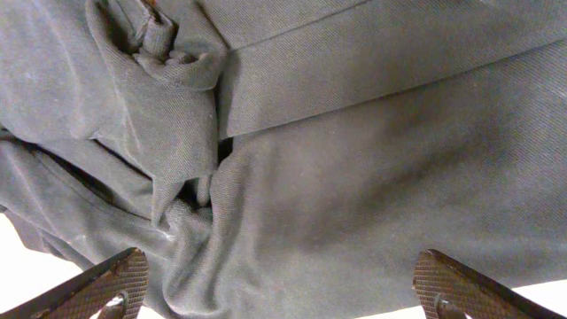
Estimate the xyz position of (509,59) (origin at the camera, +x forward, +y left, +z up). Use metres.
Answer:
(0.114, -0.091, 0.039)

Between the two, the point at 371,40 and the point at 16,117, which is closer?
the point at 371,40

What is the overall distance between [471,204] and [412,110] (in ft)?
0.178

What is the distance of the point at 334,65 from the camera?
13.7 cm

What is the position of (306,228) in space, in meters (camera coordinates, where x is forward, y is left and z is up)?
(0.174, -0.015, -0.042)

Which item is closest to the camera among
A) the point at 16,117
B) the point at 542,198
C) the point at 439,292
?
the point at 439,292

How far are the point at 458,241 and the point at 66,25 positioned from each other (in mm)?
243

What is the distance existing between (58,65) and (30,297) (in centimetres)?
32.3

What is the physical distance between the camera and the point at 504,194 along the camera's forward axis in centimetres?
13.1

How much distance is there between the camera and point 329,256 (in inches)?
6.93

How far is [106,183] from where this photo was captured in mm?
218

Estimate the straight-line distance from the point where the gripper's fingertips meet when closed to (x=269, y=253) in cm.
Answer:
9.9

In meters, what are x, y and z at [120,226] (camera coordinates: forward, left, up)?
(0.208, 0.117, -0.049)

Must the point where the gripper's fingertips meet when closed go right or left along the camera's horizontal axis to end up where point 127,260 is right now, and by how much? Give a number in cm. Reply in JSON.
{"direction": "left", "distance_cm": 4.5}

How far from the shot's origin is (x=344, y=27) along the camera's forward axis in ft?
0.427

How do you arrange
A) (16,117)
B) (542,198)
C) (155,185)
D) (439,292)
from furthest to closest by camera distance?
1. (16,117)
2. (155,185)
3. (542,198)
4. (439,292)

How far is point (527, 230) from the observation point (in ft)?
0.436

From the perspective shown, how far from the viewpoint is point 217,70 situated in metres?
0.139

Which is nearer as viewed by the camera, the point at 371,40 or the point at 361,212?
the point at 371,40

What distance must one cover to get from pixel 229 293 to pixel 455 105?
18.1 centimetres

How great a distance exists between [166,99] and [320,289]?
14.8 centimetres

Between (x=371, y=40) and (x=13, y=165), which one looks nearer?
(x=371, y=40)

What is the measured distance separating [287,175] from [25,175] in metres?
0.198

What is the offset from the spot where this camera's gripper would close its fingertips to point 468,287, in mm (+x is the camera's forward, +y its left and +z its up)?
(-25, -46, 3)

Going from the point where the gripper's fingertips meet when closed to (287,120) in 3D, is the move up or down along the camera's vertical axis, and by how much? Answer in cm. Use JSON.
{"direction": "up", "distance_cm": 5.5}

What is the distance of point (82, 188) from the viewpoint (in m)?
0.211

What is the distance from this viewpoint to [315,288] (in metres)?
0.188
